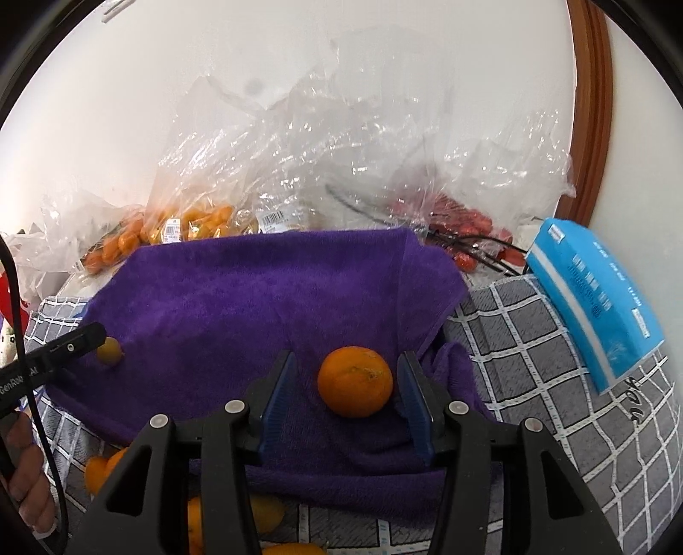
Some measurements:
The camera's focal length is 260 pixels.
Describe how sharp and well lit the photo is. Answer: The photo is fairly sharp and evenly lit, with a bright wall in the background.
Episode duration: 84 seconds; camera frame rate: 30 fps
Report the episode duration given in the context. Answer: The episode duration is 84 seconds.
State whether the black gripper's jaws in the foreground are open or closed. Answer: Open
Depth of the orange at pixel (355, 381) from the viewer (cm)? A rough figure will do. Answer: Around 13 cm.
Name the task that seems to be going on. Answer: Picking up an orange
